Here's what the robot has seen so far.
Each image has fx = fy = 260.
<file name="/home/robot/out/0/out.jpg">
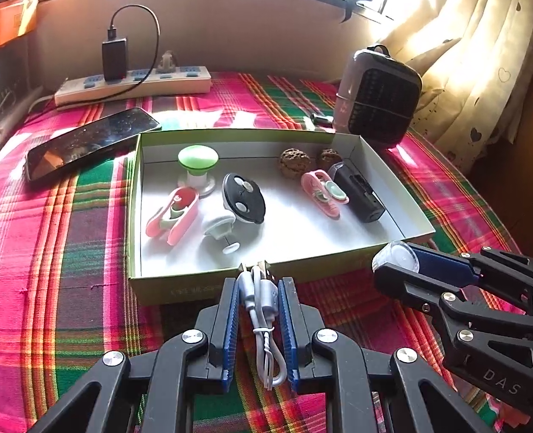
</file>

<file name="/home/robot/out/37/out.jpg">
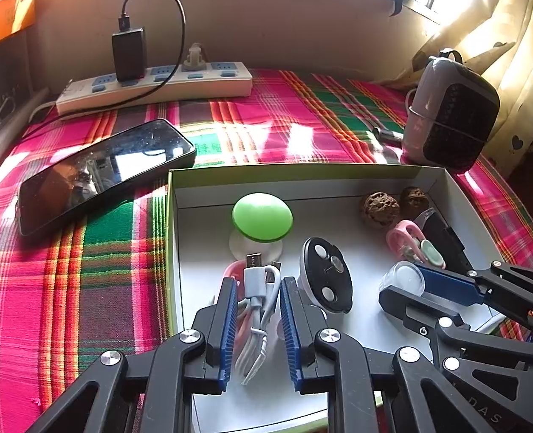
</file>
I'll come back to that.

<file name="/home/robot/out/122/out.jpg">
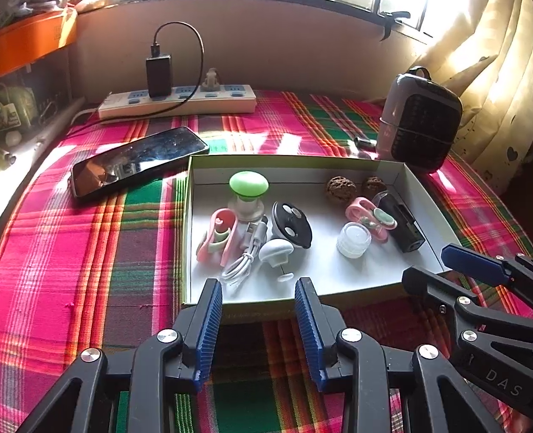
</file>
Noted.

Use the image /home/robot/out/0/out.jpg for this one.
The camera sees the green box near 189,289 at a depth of 14 cm.
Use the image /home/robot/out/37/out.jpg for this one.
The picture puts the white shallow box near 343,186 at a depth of 19 cm.
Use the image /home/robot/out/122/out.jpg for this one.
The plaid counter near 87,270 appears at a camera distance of 17 cm.
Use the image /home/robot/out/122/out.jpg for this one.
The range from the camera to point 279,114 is 41 cm.
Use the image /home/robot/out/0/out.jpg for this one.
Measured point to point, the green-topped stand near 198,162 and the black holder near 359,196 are 15 cm apart.
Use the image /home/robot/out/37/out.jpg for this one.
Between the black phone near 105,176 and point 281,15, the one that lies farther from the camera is point 281,15.
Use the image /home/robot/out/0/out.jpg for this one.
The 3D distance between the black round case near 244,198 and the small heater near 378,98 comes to 23 cm.
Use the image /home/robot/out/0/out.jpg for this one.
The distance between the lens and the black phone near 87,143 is 22 cm.
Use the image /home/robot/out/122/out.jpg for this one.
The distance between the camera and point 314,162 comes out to 26 cm.
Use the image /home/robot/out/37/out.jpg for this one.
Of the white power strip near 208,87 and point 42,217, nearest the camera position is point 42,217.
